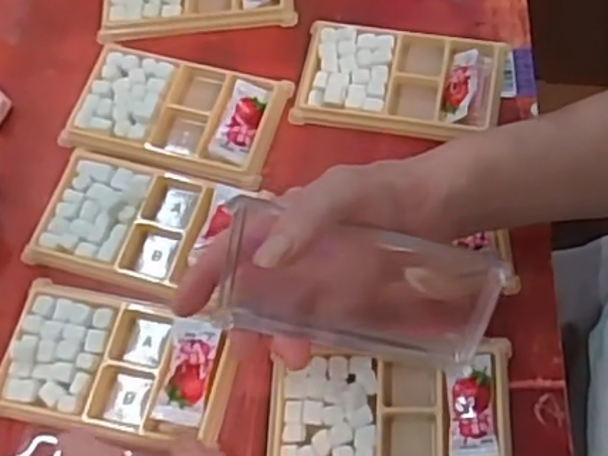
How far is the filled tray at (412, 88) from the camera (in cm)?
54.4
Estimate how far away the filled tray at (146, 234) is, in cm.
50.4
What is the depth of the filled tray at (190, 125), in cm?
53.8
